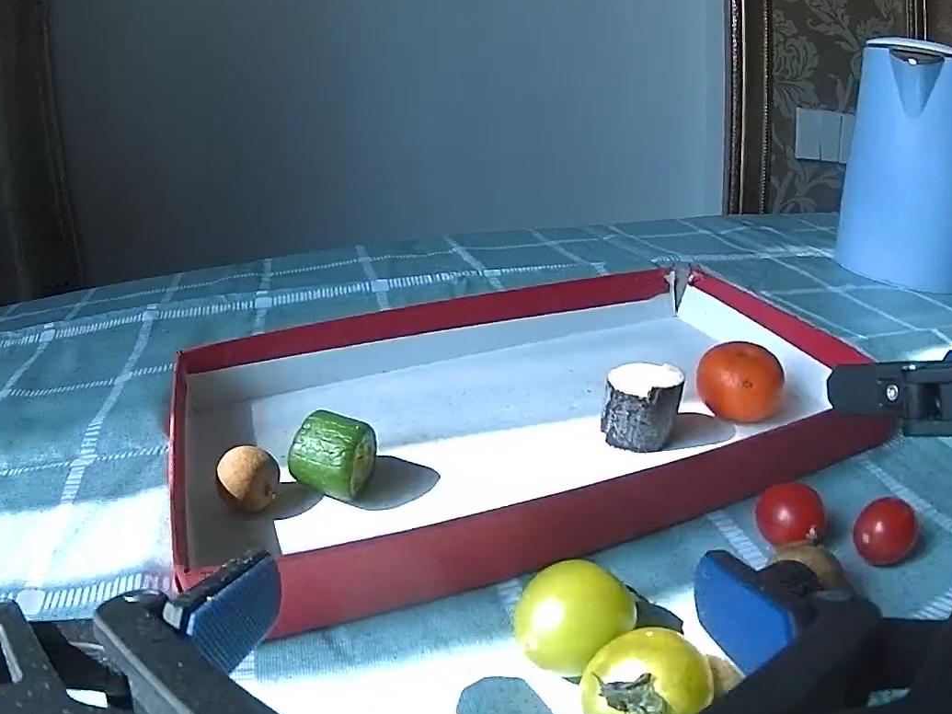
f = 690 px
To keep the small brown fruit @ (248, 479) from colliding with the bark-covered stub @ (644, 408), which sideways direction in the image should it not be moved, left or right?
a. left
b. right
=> b
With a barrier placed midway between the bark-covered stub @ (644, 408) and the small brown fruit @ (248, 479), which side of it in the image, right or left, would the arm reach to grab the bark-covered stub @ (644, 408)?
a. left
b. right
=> b
